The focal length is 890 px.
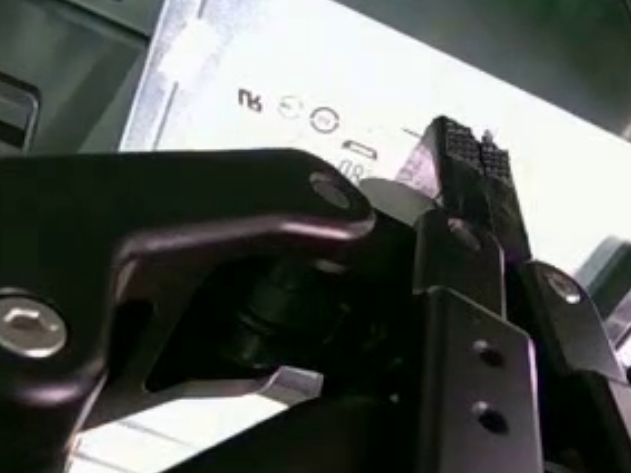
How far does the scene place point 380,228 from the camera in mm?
122

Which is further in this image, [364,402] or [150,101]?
[150,101]

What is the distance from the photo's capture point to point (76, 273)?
8.6 centimetres

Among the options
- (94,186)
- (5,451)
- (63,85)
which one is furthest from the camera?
(63,85)

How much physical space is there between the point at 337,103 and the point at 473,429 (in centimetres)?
12.9

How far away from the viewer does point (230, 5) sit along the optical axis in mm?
194

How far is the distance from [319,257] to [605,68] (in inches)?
6.06

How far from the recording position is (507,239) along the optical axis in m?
0.147

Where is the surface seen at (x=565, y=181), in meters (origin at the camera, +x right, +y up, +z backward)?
(0.059, 0.013, -0.207)

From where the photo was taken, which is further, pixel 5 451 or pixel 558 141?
pixel 558 141

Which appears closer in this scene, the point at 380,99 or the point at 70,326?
the point at 70,326

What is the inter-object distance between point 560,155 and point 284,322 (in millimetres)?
109

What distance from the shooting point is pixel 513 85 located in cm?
19.7

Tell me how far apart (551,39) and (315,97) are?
74mm

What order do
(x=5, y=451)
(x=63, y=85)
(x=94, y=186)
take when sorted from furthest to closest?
(x=63, y=85) > (x=94, y=186) > (x=5, y=451)

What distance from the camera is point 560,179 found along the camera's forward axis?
0.207 metres

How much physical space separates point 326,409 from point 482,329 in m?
0.024

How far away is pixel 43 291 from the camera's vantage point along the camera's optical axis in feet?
0.269

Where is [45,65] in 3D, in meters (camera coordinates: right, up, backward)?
(-0.091, 0.057, -0.316)

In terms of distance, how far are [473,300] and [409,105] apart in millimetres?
96

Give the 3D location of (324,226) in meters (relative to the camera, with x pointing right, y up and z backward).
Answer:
(0.001, 0.001, -0.113)

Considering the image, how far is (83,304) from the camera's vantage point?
0.272 feet

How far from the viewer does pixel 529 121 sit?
0.200 m
